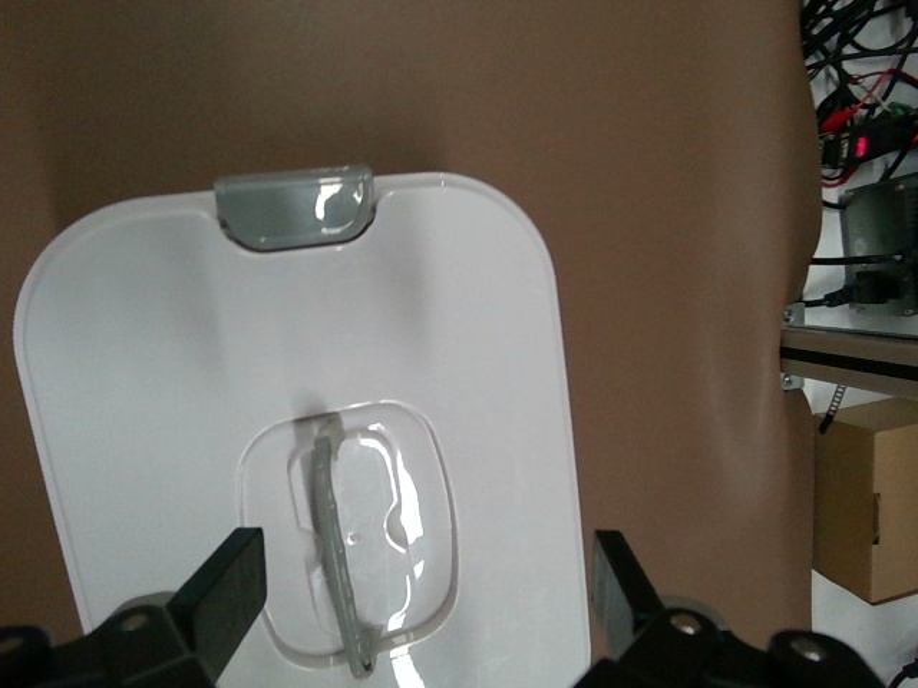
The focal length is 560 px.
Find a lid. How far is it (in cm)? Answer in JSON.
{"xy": [355, 397], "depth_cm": 25.8}
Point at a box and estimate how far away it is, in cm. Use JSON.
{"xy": [865, 543], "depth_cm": 51.2}
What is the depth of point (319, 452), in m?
0.254
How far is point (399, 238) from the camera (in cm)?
25.2
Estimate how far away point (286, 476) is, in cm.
25.6
